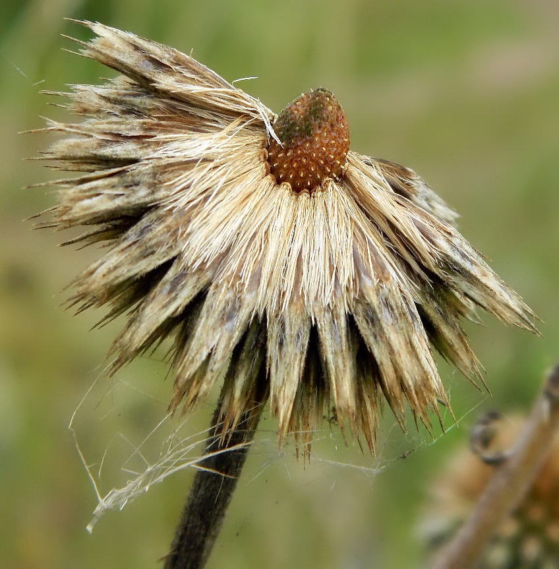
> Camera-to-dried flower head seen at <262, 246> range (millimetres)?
72
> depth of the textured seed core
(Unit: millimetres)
74
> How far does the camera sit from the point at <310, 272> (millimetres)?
71
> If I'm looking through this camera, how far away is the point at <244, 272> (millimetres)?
70
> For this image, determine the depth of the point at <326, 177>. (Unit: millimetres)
76
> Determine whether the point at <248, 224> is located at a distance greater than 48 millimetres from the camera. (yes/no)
yes
